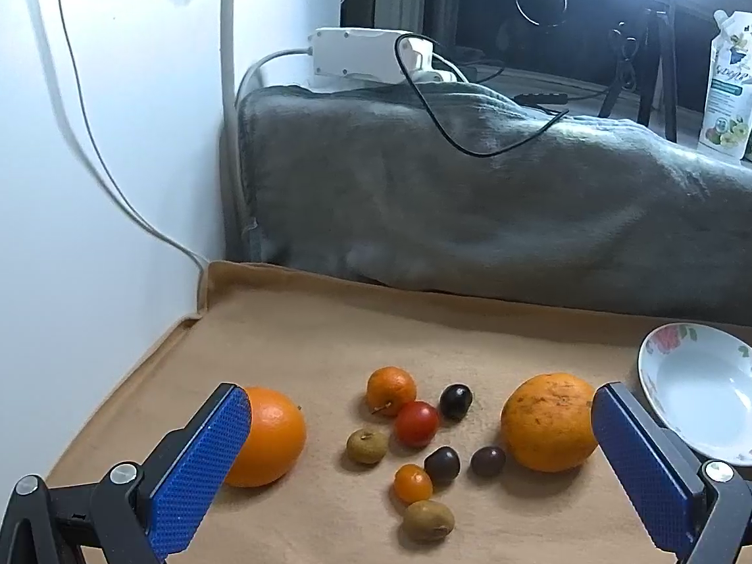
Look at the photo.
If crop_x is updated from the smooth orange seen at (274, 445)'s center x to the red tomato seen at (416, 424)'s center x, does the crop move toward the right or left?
right

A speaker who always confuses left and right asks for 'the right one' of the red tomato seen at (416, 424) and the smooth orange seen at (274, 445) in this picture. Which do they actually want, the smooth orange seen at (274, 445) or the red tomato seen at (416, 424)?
the smooth orange

